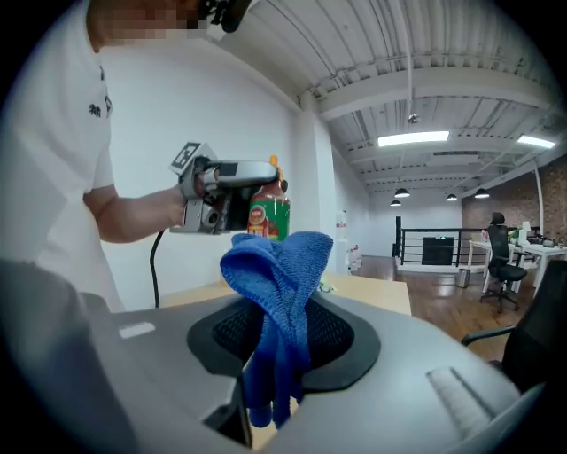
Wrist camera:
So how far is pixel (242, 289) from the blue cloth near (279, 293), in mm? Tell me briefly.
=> A string stretched from pixel (242, 289) to the blue cloth near (279, 293) would measure 23 mm.
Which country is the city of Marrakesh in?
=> Morocco
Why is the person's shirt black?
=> The person's shirt is actually white, with small dark marks on it.
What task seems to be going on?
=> Someone seems to be using two hand-held grippers to handle a bottle and a cloth, perhaps to wipe the bottle.
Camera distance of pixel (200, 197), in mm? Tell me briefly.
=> The estimated depth of pixel (200, 197) from the camera is 168 mm.
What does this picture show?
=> A gripper's wrist camera view shows a blue cloth held in front, with a person in a white shirt using another gripper device near a bottle in a bright, open office.
